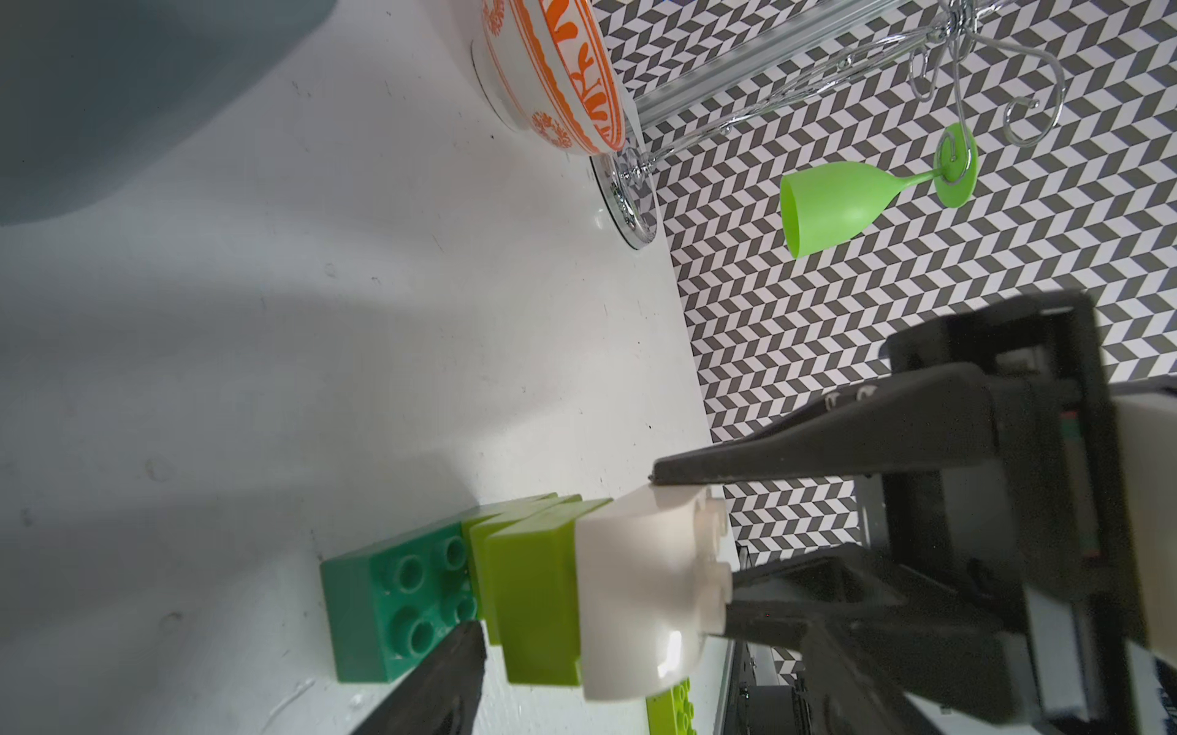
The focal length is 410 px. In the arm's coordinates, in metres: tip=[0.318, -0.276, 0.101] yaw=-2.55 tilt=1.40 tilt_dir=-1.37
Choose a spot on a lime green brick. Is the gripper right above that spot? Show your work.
Lime green brick: pixel (668, 708)
Going straight down, the gripper lands at: (626, 628)
Gap right in the picture ~ 0.214 m
Gap up in the picture ~ -0.002 m
Picture right, in the arm's axes = (cos(yaw), sin(yaw)) = (cos(-2.55), sin(-2.55)) = (-0.830, -0.558)
Picture up, in the arm's axes = (-sin(yaw), cos(yaw)) = (0.558, -0.830)
Move = gap right * picture right + gap up * picture up = 0.214 * (-0.830, -0.558) + (-0.002) * (0.558, -0.830) = (-0.179, -0.118) m
New position = tip + move = (0.318, -0.276) + (-0.179, -0.118) = (0.139, -0.394) m
Distance to move = sqrt((-0.179)**2 + (-0.118)**2) = 0.214 m
Lined up (within 0.02 m)? 0.214 >= 0.02, so no
